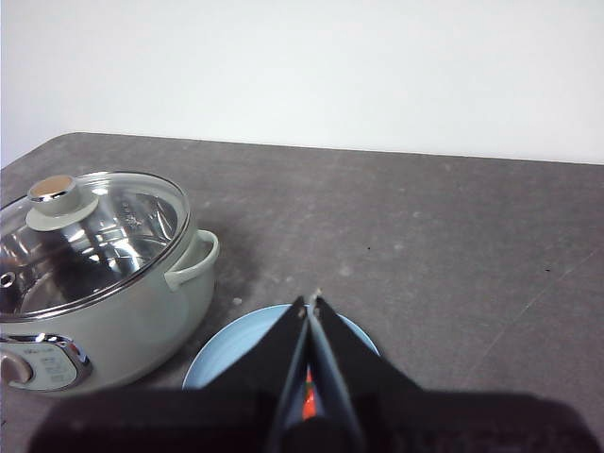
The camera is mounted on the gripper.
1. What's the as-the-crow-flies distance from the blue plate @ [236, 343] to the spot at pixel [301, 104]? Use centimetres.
50.4 centimeters
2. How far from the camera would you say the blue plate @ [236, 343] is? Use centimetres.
46.9 centimeters
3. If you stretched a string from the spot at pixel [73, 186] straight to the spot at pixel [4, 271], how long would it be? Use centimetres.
14.5 centimeters
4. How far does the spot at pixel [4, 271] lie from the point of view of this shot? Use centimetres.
46.4 centimeters
